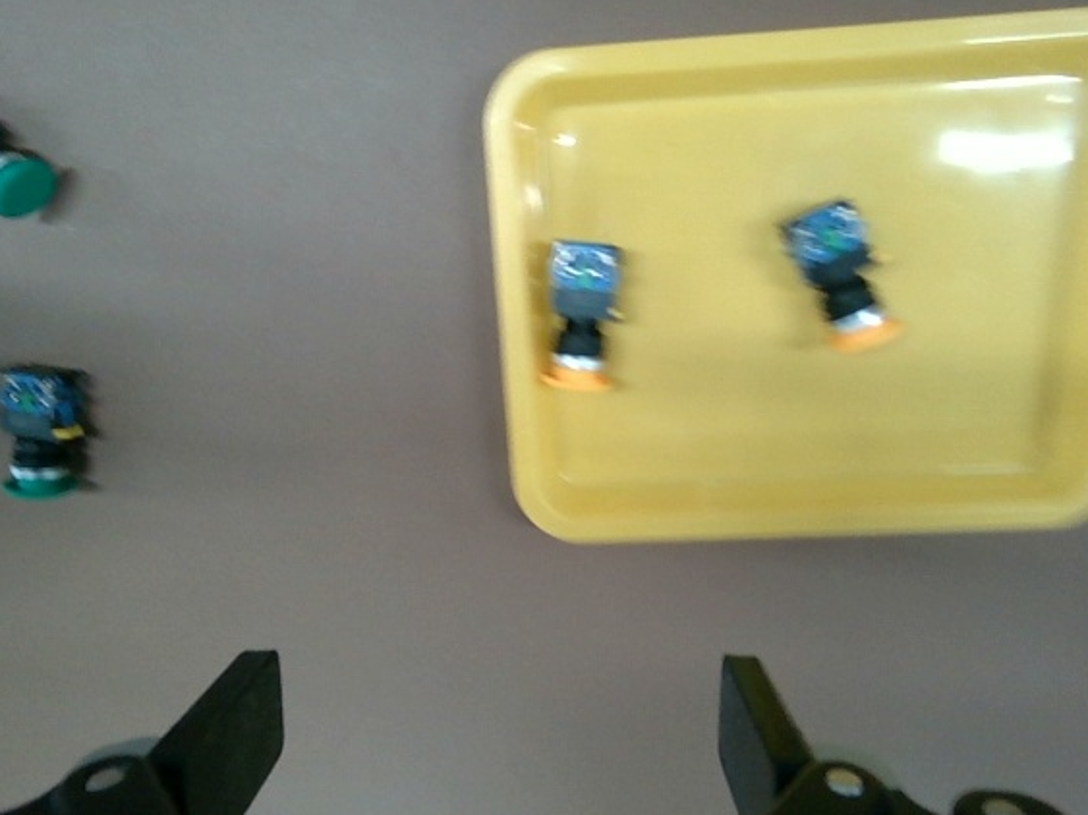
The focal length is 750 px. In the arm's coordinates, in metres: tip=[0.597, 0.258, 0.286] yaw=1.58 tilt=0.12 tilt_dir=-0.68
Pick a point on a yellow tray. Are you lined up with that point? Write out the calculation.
Yellow tray: at (998, 141)
Going straight down, the gripper lands at: (571, 400)
Gap right in the picture ≈ 0.228 m
Gap up in the picture ≈ 0.142 m
Picture right, in the arm's axes = (cos(yaw), sin(yaw)) = (cos(1.58), sin(1.58)) = (-0.009, 1.000)
Picture up, in the arm's axes = (-sin(yaw), cos(yaw)) = (-1.000, -0.009)
Move = gap right × picture right + gap up × picture up = 0.228 × (-0.009, 1.000) + 0.142 × (-1.000, -0.009) = (-0.144, 0.227) m
Target = tip + move = (0.597, 0.258) + (-0.144, 0.227) = (0.453, 0.485) m
Distance to move = √((-0.144)² + 0.227²) = 0.269 m
Lined up (within 0.02 m)? 0.269 ≥ 0.02, so no
